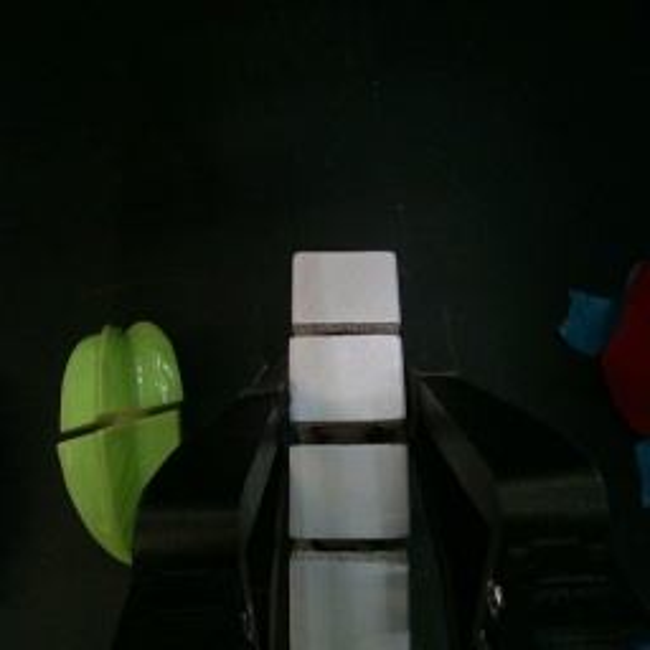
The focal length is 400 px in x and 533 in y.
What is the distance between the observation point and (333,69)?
228 millimetres

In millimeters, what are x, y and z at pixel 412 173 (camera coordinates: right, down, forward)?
(45, -58, 208)

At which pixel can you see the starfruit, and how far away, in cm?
(123,427), 15.0 cm

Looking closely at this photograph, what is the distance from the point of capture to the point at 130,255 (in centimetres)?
19.9

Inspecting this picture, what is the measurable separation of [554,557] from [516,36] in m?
0.24

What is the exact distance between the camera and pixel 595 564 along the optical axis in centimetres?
7.0

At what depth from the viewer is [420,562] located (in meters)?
0.16

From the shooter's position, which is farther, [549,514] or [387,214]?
[387,214]

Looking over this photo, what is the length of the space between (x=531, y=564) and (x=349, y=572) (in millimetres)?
49

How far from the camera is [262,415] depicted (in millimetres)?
100

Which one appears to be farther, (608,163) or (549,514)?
(608,163)

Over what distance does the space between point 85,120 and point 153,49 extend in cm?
5.1

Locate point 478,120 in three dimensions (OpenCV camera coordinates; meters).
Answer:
(0.083, -0.083, 0.216)

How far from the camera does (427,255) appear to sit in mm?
195

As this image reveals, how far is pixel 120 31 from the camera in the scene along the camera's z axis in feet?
0.79

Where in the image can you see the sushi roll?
(349, 382)

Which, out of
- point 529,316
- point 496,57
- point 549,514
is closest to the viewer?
point 549,514

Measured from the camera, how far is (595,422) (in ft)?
0.56

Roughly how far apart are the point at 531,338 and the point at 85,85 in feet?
0.86
